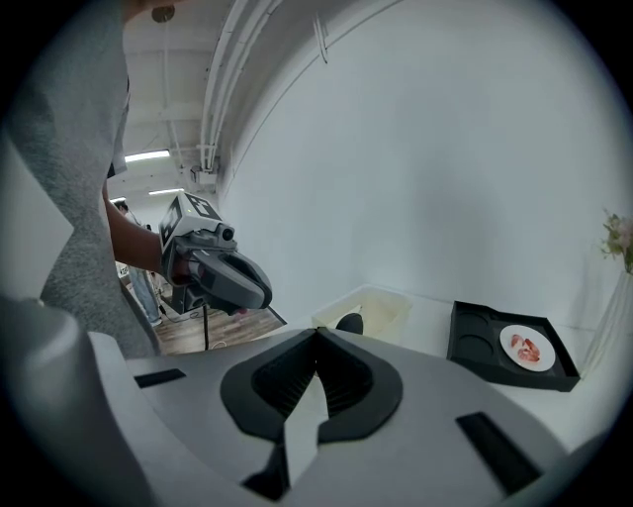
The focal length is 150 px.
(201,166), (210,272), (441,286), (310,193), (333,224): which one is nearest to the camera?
(210,272)

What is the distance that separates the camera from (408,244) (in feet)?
1.547

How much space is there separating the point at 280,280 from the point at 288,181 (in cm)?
87.1

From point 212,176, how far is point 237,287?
4447 millimetres

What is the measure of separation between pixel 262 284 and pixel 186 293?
114 mm

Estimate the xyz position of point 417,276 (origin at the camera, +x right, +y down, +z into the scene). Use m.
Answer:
(0.351, 0.078, 0.462)

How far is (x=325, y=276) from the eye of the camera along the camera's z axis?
858 mm

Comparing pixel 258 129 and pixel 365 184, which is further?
pixel 258 129

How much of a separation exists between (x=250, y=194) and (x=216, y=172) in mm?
2758

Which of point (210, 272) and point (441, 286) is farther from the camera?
point (441, 286)

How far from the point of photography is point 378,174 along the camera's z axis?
1.664ft

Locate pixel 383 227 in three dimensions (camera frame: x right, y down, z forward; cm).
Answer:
(25.2, -10.3, 53.8)

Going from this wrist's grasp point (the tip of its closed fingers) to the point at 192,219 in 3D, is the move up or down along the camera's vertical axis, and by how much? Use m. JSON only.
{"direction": "up", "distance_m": 0.096}

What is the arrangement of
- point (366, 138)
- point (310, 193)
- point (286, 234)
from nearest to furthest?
point (366, 138) < point (310, 193) < point (286, 234)

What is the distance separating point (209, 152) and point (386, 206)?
332.9 cm

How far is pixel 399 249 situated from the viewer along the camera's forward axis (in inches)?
19.82

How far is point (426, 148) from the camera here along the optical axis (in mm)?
352

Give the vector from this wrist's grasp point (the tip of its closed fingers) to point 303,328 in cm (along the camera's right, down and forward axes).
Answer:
(-3.0, 14.4, 26.8)

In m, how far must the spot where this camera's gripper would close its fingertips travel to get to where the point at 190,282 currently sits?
0.172

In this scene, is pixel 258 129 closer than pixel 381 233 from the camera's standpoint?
No

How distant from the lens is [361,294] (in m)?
0.350

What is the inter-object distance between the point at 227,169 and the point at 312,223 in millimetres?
2665

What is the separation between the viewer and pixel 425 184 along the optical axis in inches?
15.28

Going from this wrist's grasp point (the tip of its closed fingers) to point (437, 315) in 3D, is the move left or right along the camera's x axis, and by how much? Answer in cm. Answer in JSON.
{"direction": "right", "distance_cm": 34.9}

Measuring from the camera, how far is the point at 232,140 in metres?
2.003

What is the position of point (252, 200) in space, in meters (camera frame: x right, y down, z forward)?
(-0.737, -0.616, 1.588)

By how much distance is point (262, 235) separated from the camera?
4.967 feet
